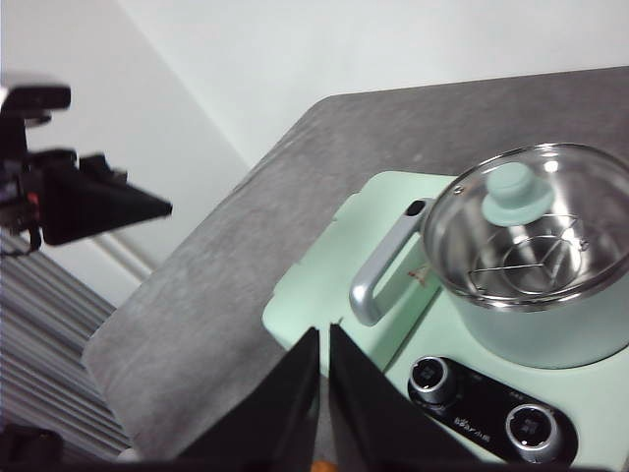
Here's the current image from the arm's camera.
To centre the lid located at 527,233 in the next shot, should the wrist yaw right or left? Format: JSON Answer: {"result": "right"}
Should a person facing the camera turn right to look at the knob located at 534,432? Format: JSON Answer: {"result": "no"}
